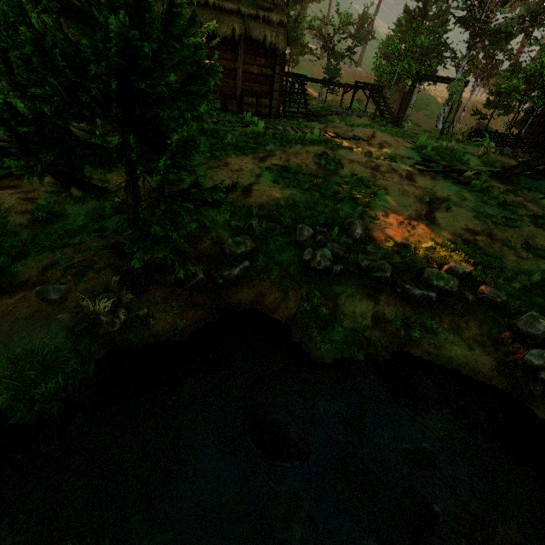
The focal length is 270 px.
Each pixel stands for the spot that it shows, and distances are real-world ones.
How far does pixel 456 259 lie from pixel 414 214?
1.79 metres

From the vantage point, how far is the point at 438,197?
6.93 metres

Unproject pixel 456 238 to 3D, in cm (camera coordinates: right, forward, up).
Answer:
(379, 563, 70)

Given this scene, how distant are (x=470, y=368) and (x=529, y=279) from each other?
7.24 feet

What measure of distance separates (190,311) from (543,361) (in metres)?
4.51

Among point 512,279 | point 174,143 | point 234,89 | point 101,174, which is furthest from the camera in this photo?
point 234,89

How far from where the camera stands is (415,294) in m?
4.10

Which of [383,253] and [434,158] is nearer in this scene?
[383,253]

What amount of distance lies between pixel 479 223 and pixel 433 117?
3928cm

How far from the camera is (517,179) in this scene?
8.12 metres

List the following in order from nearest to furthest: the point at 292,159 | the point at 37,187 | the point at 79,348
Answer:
the point at 79,348
the point at 37,187
the point at 292,159

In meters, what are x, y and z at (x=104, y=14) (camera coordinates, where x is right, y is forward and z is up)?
(-1.02, 1.65, 1.57)

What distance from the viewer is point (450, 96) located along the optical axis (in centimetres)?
2030

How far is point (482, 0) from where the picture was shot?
74.1 feet

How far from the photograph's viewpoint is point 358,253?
4.73m

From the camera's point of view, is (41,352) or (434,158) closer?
(41,352)

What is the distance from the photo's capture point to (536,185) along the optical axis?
26.5 ft

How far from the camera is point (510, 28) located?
2253 cm

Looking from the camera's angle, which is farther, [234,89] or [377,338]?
[234,89]

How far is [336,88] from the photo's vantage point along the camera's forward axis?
38.6m

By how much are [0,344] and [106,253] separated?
1539 millimetres

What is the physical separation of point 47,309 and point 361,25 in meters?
54.3

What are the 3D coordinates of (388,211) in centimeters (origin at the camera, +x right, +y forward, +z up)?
(269, 632, 141)
